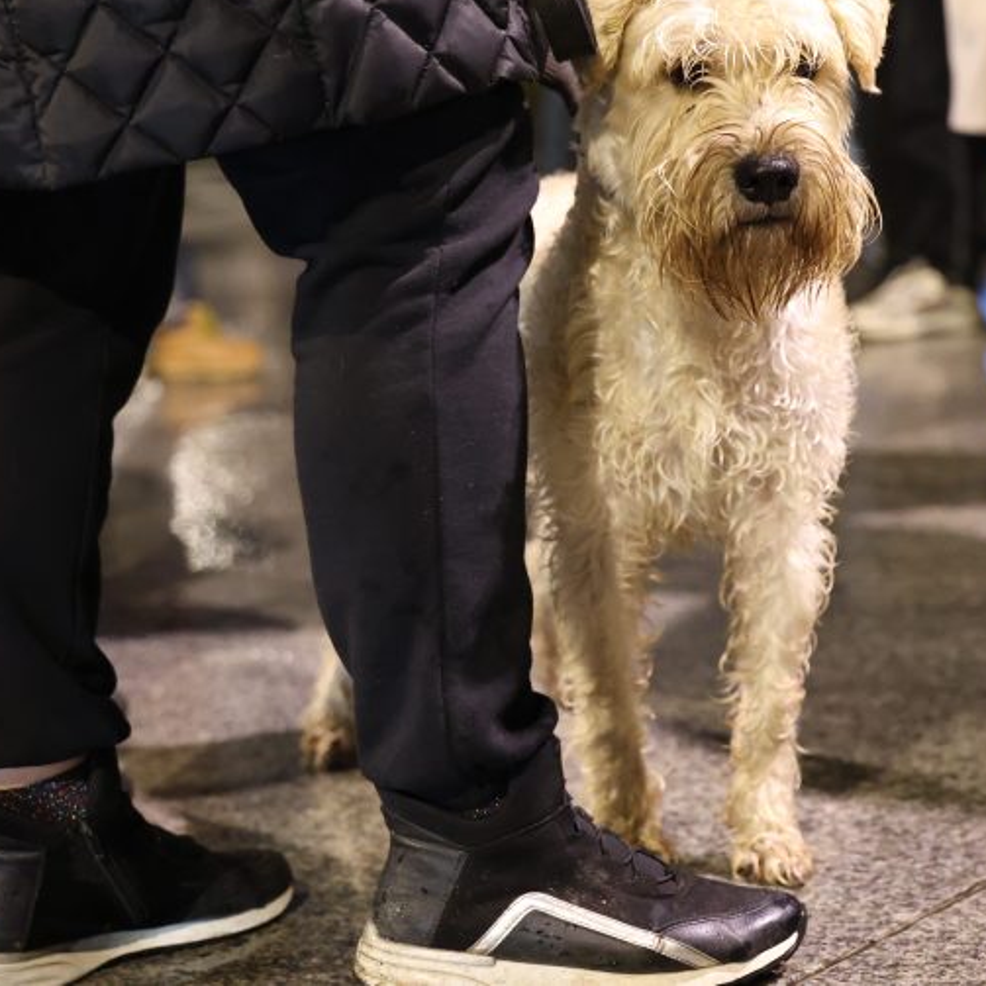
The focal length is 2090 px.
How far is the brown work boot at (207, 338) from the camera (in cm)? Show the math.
Endpoints: (149, 353), (265, 353)
Real size ≈ 35.5 cm
Apparent size = 265 − 149 = 116 px
Depth = focal length × real size / apparent size = 2090 × 35.5 / 116 = 639.6 cm
